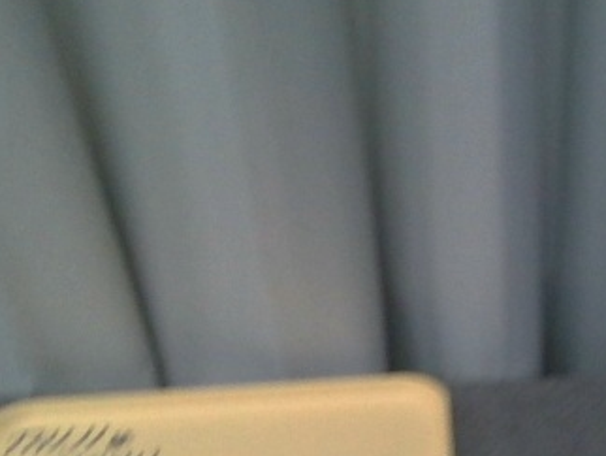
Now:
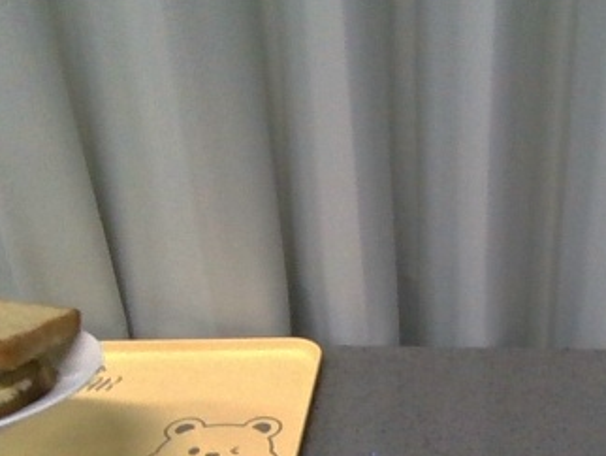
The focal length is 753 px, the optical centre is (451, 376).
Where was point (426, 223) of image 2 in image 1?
[581, 201]
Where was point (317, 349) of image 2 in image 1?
[441, 392]
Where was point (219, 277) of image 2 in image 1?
[289, 297]
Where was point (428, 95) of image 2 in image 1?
[597, 6]
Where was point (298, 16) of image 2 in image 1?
out of view
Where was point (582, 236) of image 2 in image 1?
out of view
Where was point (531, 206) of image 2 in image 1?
out of view
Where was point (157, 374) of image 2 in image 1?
[209, 444]
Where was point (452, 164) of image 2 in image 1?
out of view
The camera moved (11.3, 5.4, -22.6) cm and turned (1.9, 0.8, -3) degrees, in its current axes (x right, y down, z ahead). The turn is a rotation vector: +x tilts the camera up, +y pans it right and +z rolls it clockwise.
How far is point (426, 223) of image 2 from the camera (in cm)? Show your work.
In image 1: (581, 201)
Lens distortion: small
With the camera's turn undone = (581, 201) rotated by (-1.9, -0.8, 3) degrees = (578, 234)
Disparity in x = 578 - 426 = 152 px
Pixels from centre = 578 - 451 = 127 px
Depth = (focal length · move right - pixels from centre · move ahead) / disparity = (753 · 11.3 - 127 · (-22.6)) / 152 = (8508.9 - (-2870.2)) / 152 = 11379.1 / 152 = 74.9 cm
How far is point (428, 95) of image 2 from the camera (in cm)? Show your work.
In image 1: (597, 6)
Lens distortion: small
With the camera's turn undone = (597, 6) rotated by (-1.9, -0.8, 3) degrees = (602, 45)
Disparity in x = 602 - 428 = 174 px
Pixels from centre = 602 - 451 = 151 px
Depth = (focal length · move right - pixels from centre · move ahead) / disparity = (753 · 11.3 - 151 · (-22.6)) / 174 = (8508.9 - (-3412.6)) / 174 = 11921.5 / 174 = 68.5 cm
